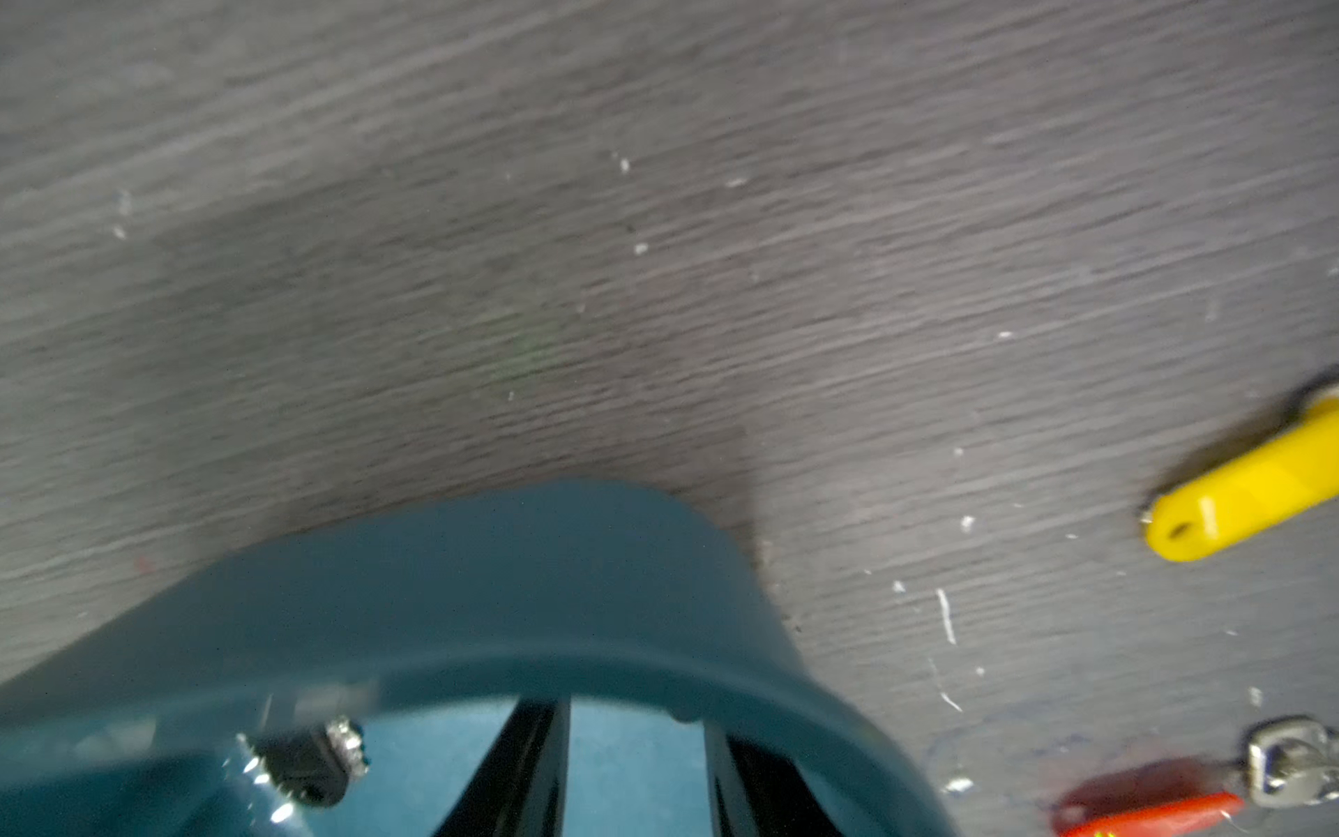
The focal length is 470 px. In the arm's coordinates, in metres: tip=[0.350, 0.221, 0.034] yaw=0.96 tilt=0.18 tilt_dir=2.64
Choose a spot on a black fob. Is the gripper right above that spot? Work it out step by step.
Black fob: at (312, 762)
Going straight down, the gripper lands at: (656, 611)
Error right in the image ≈ -0.087 m
Error up in the image ≈ -0.036 m
Image right, in the arm's axes = (cos(yaw), sin(yaw)) = (cos(0.96), sin(0.96)) = (0.574, 0.819)
Image up, in the arm's axes = (-sin(yaw), cos(yaw)) = (-0.819, 0.574)
Move = error right × image right + error up × image up = -0.087 × (0.574, 0.819) + (-0.036) × (-0.819, 0.574) = (-0.020, -0.092) m
Goal = tip + move = (0.350, 0.221) + (-0.020, -0.092) = (0.330, 0.129) m
Distance to move = √((-0.020)² + (-0.092)²) = 0.094 m
Lined up (within 0.02 m)? 0.094 ≥ 0.02, so no
